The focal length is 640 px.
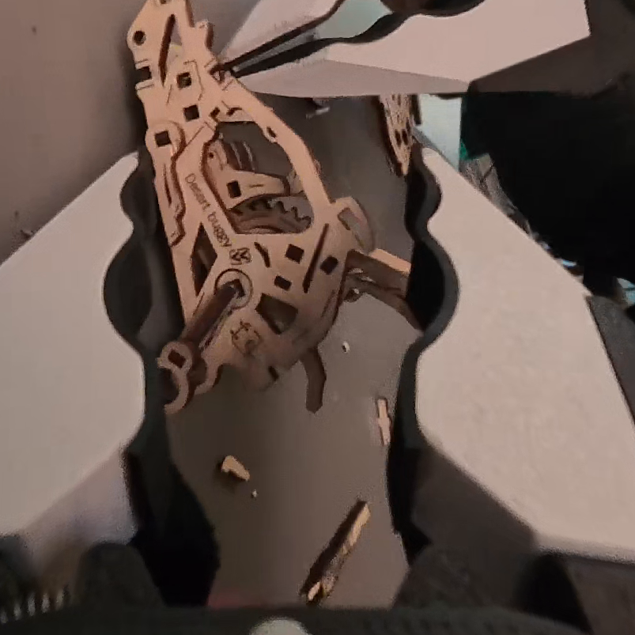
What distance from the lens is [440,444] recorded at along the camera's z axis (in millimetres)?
74

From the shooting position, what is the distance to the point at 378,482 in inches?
10.54

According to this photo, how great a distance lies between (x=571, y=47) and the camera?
0.174 metres

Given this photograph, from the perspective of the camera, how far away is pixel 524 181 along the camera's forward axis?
0.400 metres

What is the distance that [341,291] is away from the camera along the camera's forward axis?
146 mm

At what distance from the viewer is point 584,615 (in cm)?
6.2

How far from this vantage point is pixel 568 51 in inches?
6.85
